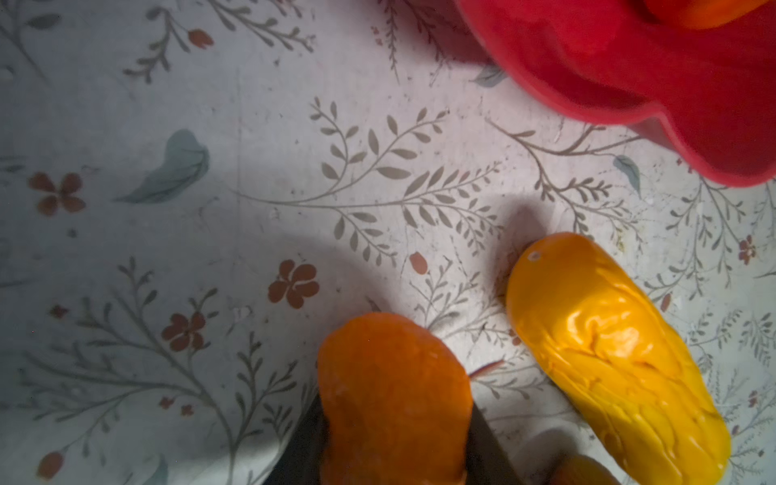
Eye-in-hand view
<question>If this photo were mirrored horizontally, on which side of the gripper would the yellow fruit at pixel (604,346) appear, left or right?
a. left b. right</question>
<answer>a</answer>
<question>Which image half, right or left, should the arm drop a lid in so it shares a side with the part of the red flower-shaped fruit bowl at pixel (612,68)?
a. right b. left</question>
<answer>a</answer>
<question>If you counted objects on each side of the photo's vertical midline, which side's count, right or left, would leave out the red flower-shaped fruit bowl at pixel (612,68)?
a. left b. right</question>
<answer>a</answer>
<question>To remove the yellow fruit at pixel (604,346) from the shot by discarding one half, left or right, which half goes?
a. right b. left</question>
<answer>a</answer>
